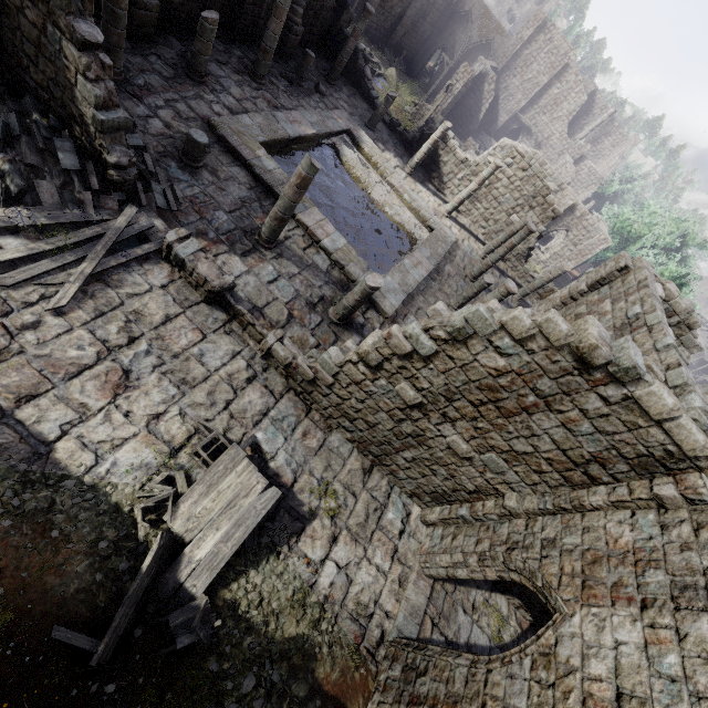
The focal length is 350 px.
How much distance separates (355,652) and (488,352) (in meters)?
7.11

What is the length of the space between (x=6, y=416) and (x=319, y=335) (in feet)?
24.3

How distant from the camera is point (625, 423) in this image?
19.8ft

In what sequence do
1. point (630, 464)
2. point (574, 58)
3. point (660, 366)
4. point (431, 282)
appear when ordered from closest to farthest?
point (630, 464) < point (660, 366) < point (431, 282) < point (574, 58)

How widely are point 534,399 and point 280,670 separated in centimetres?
709

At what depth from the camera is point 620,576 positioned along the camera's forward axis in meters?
5.78

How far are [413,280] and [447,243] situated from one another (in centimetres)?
516

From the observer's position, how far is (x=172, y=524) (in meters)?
6.68

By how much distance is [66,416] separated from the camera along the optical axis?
6715 millimetres

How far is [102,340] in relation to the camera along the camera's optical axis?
7641mm

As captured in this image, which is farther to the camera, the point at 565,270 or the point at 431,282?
the point at 565,270

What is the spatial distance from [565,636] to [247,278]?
10741 millimetres

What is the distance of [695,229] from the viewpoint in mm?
43562

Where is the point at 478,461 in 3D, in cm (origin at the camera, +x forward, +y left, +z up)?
(826, -290, -252)

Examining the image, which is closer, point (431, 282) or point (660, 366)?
point (660, 366)

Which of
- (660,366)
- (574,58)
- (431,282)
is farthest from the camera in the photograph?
(574,58)

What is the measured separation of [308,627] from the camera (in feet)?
24.3

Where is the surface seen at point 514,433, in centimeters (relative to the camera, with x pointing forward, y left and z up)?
(727, -331, -162)

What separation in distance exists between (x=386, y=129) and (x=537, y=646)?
2585 centimetres

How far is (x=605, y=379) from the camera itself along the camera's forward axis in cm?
584

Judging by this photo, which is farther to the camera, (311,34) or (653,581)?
(311,34)

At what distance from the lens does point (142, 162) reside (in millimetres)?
9922

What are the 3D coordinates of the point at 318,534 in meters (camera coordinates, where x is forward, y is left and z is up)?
(8.49, 0.86, -4.34)
